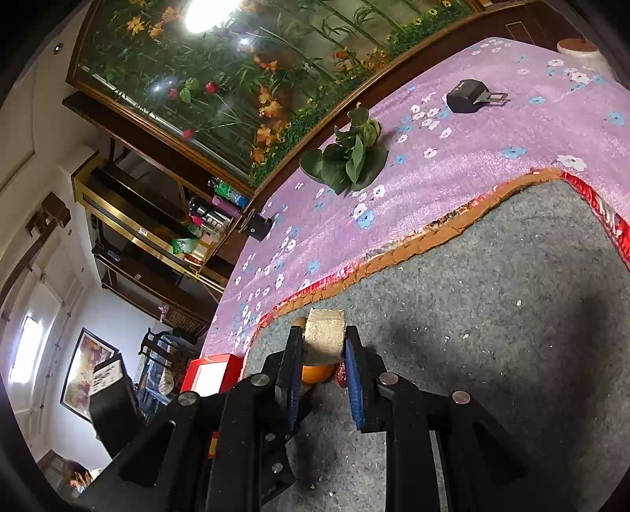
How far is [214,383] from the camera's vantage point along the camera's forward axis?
1.192 ft

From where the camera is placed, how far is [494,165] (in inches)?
5.79

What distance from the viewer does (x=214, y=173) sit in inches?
55.21

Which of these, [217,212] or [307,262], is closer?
[307,262]

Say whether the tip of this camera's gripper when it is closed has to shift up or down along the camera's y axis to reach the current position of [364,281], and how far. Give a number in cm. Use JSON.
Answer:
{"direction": "up", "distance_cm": 2.8}

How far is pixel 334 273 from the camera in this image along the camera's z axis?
24.1cm

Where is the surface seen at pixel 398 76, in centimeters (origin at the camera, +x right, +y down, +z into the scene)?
(35.4, -90.4, 80.9)

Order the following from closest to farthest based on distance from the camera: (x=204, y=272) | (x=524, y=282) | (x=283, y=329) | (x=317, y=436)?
(x=524, y=282) < (x=317, y=436) < (x=283, y=329) < (x=204, y=272)

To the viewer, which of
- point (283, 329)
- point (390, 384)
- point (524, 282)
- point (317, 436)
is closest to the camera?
point (390, 384)

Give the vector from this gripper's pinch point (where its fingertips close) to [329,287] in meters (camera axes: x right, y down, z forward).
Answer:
(0.006, -0.021, 0.108)

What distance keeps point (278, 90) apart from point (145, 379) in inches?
164.29

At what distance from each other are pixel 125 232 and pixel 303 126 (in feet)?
7.031

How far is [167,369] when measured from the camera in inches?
97.21

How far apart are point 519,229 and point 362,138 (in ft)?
0.804

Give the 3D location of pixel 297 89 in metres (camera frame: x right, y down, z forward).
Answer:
(-0.125, -0.961, 1.010)

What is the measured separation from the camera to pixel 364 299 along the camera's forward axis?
0.193 metres

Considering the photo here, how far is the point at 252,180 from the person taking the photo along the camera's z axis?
1509 millimetres

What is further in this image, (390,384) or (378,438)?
(378,438)

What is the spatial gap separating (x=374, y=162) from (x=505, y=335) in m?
0.277

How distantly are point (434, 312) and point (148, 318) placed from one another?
18.929ft

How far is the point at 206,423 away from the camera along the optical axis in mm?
62

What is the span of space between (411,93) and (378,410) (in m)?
0.477

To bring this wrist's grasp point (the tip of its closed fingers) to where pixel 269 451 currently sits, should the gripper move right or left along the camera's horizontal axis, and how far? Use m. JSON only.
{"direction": "left", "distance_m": 0.034}

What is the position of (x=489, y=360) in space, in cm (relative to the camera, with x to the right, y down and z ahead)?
(8.7, 4.6, 9.7)

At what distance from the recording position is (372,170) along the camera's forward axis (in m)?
0.302

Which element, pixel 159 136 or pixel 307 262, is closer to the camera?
pixel 307 262

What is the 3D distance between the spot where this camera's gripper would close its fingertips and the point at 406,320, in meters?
0.062
